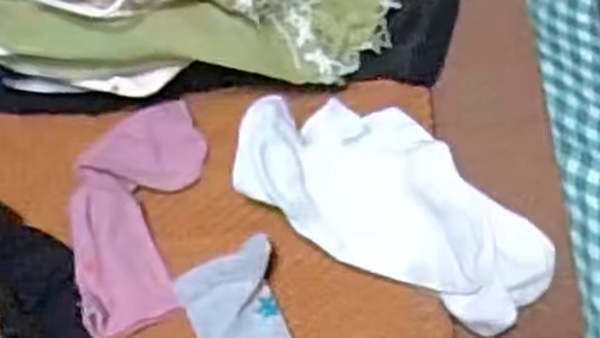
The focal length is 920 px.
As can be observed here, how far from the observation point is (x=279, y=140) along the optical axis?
1.814 ft

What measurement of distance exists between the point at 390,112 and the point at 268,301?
14.6 centimetres

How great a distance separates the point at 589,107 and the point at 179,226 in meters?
0.300

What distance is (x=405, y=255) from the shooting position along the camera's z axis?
537 millimetres

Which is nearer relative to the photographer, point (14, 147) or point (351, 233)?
point (351, 233)

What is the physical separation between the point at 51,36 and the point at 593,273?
0.376m

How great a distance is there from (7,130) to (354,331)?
0.292 meters

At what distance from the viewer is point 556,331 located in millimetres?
530

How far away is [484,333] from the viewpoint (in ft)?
1.719

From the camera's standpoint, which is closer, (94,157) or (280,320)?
(280,320)

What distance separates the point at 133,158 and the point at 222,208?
69mm

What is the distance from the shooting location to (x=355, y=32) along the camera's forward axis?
626 millimetres

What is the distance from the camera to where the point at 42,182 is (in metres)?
0.649

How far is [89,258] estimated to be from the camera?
603 mm

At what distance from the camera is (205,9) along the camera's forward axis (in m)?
0.605

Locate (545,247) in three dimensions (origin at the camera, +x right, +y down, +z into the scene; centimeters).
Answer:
(14.7, 4.7, 53.7)

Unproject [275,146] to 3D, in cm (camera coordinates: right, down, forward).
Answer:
(-1.4, -1.4, 55.3)

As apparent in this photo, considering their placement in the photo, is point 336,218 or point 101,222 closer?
point 336,218

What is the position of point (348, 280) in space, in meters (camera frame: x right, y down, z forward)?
(0.031, 0.070, 0.574)

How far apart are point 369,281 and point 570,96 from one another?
206 millimetres

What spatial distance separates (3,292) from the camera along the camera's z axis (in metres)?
0.570
